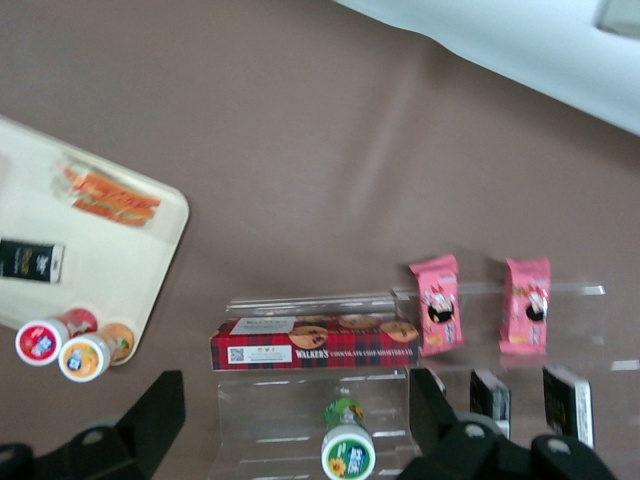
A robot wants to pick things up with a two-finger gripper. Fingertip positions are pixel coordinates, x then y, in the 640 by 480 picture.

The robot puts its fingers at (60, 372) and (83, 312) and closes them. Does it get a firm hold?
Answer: Yes

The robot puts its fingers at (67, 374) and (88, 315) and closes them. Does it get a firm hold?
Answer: Yes

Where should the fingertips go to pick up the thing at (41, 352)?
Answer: [[52, 365], [97, 322]]

